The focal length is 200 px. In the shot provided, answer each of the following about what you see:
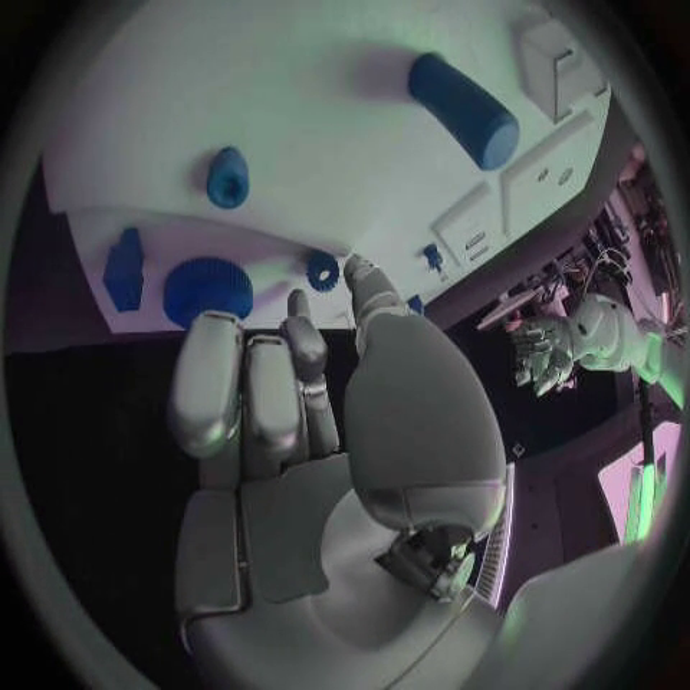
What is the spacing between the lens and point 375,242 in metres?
0.126

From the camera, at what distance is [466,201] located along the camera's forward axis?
0.107 meters

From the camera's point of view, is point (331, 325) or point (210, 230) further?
point (331, 325)

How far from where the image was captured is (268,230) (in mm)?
87

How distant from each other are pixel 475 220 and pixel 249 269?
17.1cm

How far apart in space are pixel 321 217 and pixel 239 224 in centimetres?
4.1

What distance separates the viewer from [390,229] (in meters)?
0.118

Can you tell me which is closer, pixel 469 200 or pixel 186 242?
pixel 186 242

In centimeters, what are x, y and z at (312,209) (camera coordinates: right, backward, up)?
(-1.3, -8.4, 5.2)

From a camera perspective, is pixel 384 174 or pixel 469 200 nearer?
pixel 384 174

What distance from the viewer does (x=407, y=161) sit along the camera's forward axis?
0.072 meters

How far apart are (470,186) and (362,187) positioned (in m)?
0.085

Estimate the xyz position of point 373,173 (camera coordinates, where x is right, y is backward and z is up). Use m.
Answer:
(0.015, -0.075, 0.063)

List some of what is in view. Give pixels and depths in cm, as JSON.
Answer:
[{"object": "blue disc", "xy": [207, 292], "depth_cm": 9.1}]

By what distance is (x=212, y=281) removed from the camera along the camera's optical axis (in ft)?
0.294

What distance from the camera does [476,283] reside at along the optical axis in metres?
0.296

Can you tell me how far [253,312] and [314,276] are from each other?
6.9 centimetres

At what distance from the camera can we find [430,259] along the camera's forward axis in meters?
0.152
